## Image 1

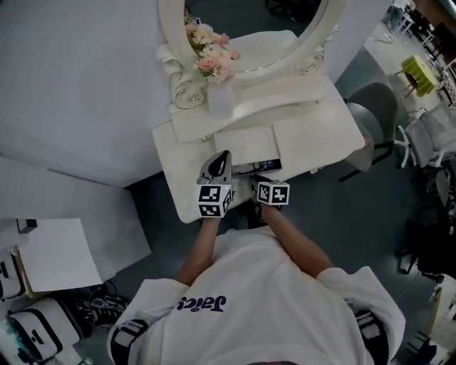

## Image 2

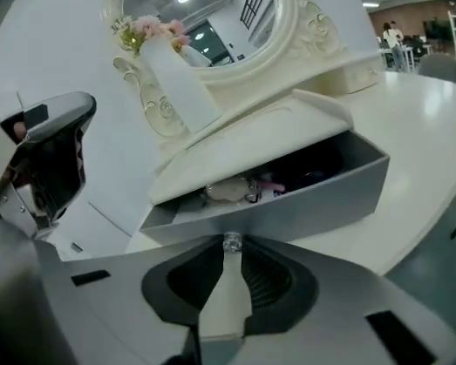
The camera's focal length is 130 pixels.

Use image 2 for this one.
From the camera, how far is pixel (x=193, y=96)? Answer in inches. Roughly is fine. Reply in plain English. Around 10 inches.
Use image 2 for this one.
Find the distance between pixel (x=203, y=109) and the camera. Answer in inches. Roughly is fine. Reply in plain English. Close to 11 inches.
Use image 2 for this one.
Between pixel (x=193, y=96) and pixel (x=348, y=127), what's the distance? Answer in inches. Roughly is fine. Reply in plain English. I get 11 inches.
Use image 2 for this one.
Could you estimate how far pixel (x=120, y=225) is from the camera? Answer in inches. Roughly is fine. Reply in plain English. Somewhere near 23 inches.
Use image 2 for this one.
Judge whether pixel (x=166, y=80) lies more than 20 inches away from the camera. no
